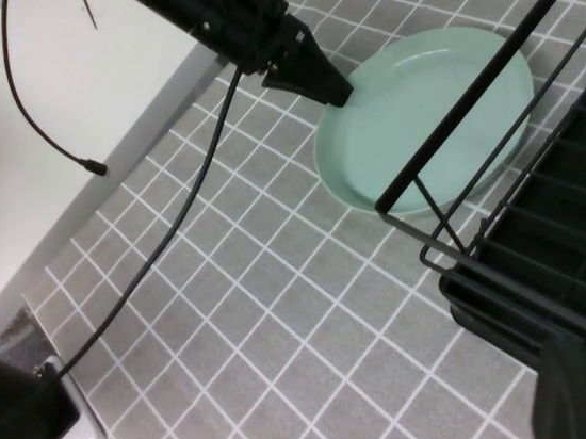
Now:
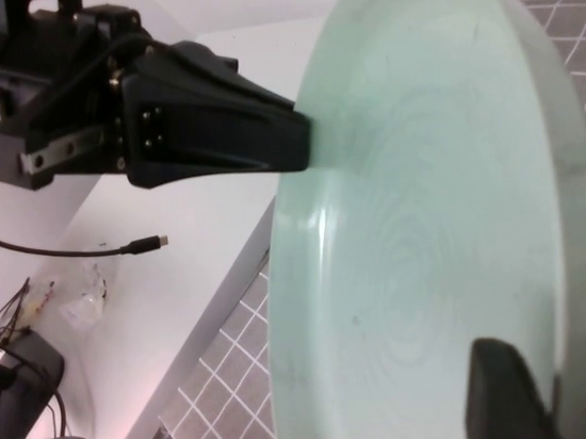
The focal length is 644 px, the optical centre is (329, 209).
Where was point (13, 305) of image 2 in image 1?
out of view
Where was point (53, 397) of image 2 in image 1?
out of view
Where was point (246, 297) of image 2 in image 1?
[129, 182]
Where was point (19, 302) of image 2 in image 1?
out of view
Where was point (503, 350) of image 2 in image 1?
on the gripper
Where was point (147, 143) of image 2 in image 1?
moved
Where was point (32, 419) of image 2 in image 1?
out of view
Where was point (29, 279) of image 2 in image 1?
out of view
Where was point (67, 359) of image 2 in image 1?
out of view
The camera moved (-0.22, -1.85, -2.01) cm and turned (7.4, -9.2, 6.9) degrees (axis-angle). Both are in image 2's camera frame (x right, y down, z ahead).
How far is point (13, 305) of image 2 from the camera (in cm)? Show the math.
Match in image 1: out of view, so can't triangulate
Estimated depth ≈ 109.3 cm
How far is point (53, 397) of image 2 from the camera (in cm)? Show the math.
Match in image 1: out of view, so can't triangulate
Estimated depth ≈ 85.3 cm
